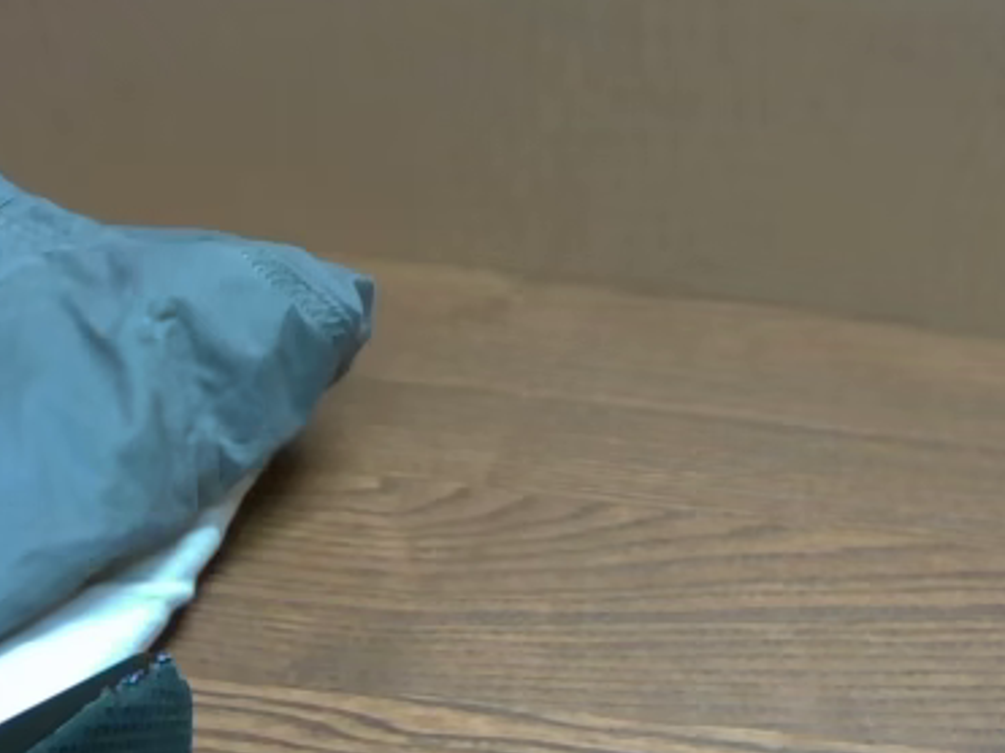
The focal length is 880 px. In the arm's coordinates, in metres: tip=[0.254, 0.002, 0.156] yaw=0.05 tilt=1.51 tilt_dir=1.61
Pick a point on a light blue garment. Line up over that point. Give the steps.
Light blue garment: pixel (28, 369)
Spot straight below the gripper: below the image
Gap right in the image ~ -0.180 m
Gap up in the image ~ 0.185 m
Image right, in the arm's axes = (cos(yaw), sin(yaw)) = (cos(0.05), sin(0.05)) = (0.999, 0.050)
Image up, in the arm's axes = (-sin(yaw), cos(yaw)) = (-0.050, 0.999)
Move = gap right * image right + gap up * image up = -0.180 * (0.999, 0.050) + 0.185 * (-0.050, 0.999) = (-0.189, 0.176) m
New position = tip + move = (0.254, 0.002) + (-0.189, 0.176) = (0.065, 0.178) m
Length of the move = sqrt((-0.189)**2 + 0.176**2) = 0.258 m
Already lined up (within 0.02 m)? 0.258 >= 0.02, so no
